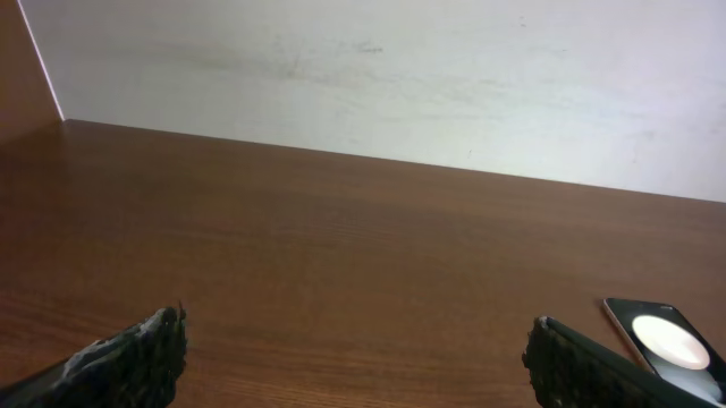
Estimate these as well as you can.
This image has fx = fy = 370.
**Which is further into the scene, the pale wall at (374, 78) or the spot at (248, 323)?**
pale wall at (374, 78)

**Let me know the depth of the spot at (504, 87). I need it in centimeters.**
55.0

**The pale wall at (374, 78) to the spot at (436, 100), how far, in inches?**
3.9

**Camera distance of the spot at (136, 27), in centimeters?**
54.7

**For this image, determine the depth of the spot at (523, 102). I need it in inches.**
22.0

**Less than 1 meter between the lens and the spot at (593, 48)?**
Yes.

